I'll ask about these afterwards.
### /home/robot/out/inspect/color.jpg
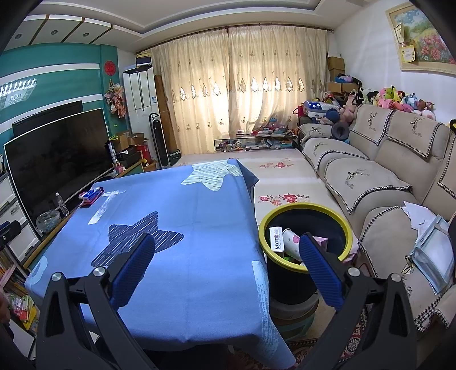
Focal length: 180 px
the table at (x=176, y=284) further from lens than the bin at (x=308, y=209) no
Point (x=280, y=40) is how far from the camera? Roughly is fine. 200 cm
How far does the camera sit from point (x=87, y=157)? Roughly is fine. 158 cm
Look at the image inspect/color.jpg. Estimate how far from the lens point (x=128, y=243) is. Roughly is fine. 33 cm
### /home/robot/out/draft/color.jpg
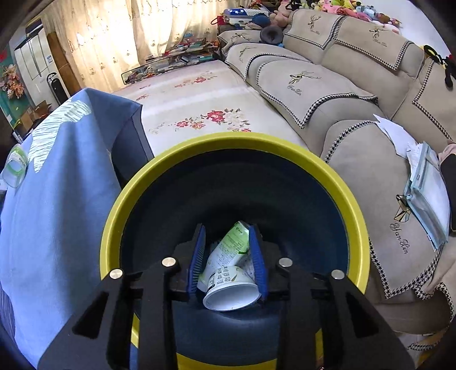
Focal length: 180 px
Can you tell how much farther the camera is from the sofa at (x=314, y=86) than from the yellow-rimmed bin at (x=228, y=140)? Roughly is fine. 47 cm
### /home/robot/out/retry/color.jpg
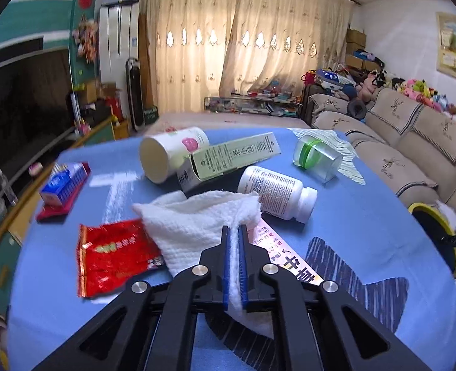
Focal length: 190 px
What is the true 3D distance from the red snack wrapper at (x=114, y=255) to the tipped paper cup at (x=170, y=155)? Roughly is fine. 12 cm
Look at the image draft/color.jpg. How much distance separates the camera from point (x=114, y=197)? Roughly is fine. 19 cm
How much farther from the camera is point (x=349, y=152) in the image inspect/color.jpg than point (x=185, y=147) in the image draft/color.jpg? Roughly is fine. 120 cm
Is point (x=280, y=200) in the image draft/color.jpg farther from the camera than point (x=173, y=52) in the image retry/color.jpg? no
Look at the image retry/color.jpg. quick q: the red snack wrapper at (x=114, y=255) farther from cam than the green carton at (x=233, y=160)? no
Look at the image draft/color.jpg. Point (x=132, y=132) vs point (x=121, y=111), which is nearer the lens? point (x=121, y=111)
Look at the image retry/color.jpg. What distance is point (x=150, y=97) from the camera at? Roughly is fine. 234 cm
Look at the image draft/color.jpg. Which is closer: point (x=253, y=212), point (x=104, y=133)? point (x=253, y=212)
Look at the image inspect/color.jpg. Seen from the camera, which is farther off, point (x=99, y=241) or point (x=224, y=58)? point (x=224, y=58)
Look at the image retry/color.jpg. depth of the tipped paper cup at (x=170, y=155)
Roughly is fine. 21 cm
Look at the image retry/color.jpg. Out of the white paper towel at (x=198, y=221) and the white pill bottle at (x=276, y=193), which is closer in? the white paper towel
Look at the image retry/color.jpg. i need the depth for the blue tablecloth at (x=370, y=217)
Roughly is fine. 22 cm
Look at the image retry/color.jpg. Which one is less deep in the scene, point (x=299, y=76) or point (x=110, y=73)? point (x=110, y=73)
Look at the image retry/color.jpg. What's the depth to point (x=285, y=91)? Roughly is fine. 241 cm
